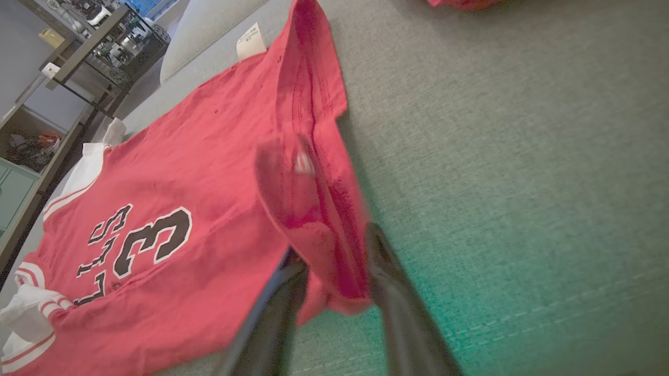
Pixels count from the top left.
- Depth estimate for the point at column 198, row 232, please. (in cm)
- 16.2 cm
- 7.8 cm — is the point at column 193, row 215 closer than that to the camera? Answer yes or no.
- no
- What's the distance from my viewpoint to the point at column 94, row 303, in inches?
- 7.0 in
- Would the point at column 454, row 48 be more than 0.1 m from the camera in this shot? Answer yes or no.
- yes
